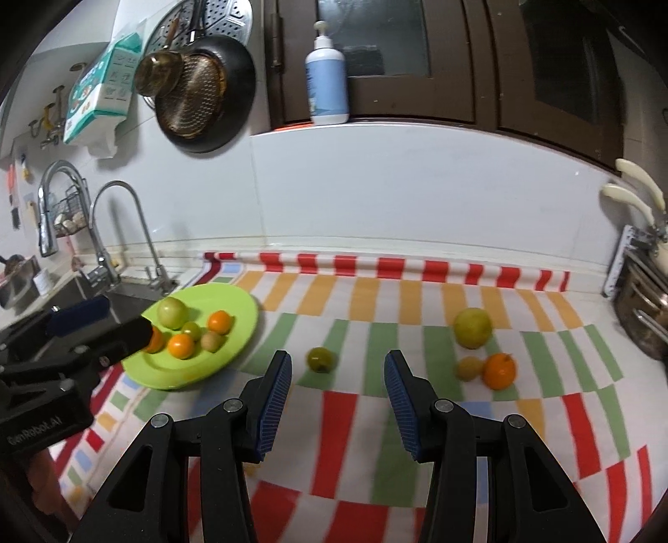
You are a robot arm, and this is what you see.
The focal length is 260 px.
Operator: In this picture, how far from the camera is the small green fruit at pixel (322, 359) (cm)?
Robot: 26.4 cm, roughly.
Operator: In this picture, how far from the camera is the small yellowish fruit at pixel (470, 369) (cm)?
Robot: Roughly 23.5 cm.
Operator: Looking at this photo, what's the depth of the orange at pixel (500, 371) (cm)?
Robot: That's 21.6 cm.
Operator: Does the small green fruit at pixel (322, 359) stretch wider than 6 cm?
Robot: no
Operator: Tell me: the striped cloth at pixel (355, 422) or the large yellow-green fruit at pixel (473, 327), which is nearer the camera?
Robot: The striped cloth is nearer the lens.
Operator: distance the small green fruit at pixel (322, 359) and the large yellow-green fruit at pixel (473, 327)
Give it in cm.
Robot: roughly 17.4 cm
